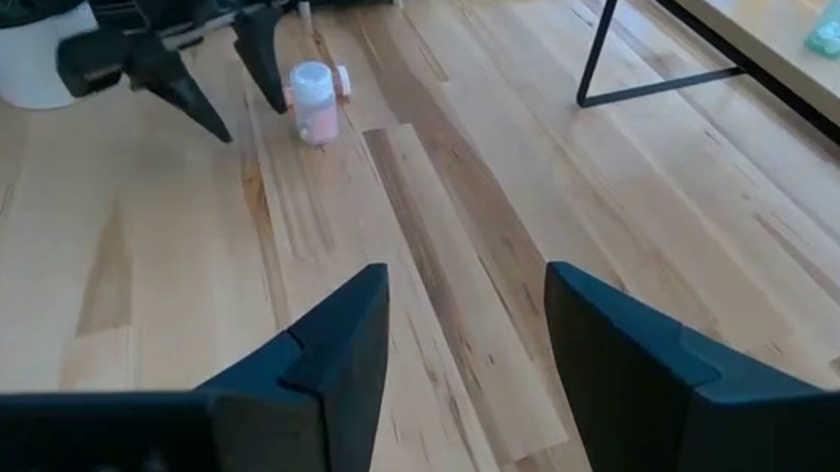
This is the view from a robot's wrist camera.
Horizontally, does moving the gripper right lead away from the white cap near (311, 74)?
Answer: Yes
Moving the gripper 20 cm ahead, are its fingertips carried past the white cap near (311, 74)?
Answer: No
